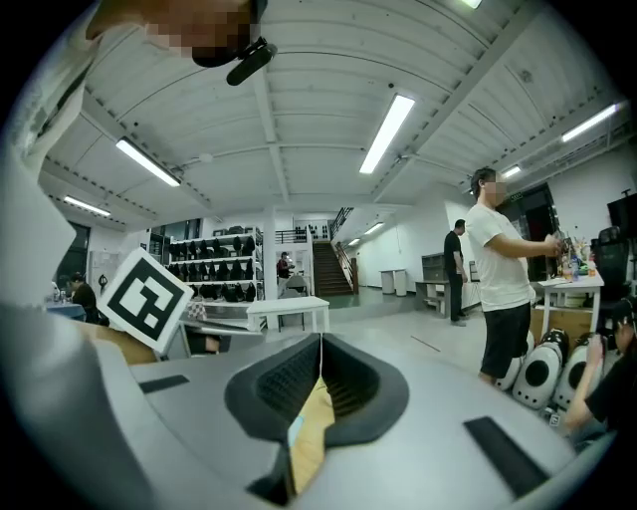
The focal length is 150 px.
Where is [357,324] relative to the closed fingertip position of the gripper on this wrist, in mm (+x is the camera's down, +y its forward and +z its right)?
(1301, 2868, 781)

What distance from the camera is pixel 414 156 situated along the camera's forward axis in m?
1.81

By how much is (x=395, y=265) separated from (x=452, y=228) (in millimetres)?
2257

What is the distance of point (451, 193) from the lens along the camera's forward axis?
8.789 feet

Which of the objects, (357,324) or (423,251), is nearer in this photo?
(357,324)

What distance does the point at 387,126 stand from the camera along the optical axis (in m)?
1.17

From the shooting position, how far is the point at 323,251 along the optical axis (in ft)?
16.86

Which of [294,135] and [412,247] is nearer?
[294,135]

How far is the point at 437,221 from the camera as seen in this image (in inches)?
113.65

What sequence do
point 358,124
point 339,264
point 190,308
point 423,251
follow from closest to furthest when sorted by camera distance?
point 358,124
point 190,308
point 423,251
point 339,264

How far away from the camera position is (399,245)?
438.6 centimetres

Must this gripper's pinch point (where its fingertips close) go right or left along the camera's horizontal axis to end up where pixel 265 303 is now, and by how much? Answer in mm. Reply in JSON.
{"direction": "left", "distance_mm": 673}

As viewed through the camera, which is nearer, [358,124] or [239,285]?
[358,124]

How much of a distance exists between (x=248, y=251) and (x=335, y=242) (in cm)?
319.2

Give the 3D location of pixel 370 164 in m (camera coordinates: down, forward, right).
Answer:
(-1.310, 1.817, 0.686)

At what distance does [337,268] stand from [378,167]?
131.08 inches

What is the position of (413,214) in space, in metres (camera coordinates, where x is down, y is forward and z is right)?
(-1.236, 3.643, 2.528)

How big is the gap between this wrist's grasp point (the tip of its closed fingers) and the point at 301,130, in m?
2.39

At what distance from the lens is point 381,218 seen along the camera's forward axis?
478.5 cm

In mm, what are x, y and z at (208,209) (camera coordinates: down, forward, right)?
(-1239, 3105, -2774)

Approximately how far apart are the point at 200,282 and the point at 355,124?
3699 millimetres

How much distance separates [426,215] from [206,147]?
4625mm

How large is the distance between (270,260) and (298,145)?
2.27m

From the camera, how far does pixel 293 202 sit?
3315 millimetres

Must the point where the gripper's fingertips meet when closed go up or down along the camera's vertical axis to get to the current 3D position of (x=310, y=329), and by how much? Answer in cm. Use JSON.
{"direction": "down", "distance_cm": 134.0}

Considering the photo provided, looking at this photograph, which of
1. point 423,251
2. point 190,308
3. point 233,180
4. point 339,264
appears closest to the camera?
point 190,308

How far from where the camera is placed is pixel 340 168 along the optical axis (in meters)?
2.54
